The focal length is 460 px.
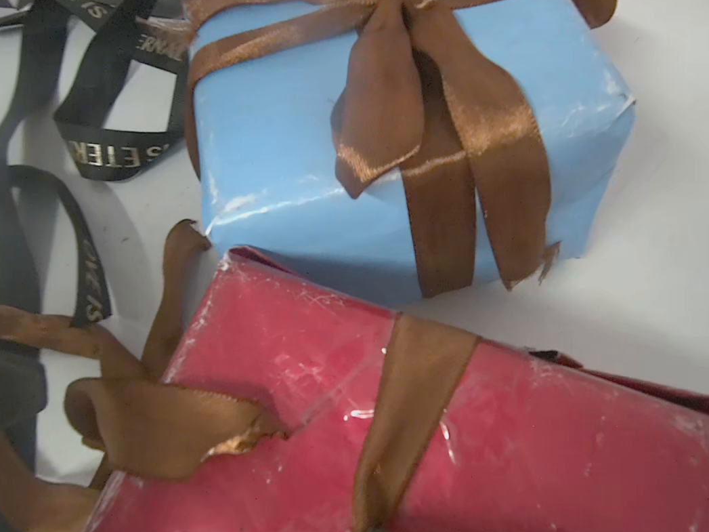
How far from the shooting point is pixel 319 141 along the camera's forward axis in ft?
0.48

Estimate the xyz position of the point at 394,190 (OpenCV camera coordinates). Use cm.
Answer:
(1.2, -2.1, 14.3)

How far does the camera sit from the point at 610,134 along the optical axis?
0.15 metres

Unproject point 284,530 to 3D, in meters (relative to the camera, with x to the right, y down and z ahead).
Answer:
(-0.016, 0.054, 0.096)

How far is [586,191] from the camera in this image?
17.1cm

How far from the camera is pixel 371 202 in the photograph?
0.473 ft

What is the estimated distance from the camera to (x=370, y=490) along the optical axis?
0.10 meters

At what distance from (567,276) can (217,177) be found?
0.15 meters

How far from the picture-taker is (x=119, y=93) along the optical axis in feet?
0.93

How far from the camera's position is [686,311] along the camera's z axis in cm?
19.6

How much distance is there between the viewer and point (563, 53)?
155 millimetres

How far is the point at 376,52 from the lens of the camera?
0.15 m

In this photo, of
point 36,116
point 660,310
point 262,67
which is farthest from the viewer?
point 36,116

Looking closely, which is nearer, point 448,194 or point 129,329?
point 448,194

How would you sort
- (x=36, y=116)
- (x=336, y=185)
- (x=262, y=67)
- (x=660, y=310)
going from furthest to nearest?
(x=36, y=116) → (x=660, y=310) → (x=262, y=67) → (x=336, y=185)

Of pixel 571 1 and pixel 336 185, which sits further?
pixel 571 1

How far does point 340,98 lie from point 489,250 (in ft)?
0.25

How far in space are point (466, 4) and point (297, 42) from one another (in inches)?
2.36

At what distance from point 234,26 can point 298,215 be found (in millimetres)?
84

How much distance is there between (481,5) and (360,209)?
0.08m

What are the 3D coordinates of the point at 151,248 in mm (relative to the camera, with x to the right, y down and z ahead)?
(-104, -8, 227)

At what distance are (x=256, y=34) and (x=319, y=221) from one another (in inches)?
2.91

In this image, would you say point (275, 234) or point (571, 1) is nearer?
point (275, 234)
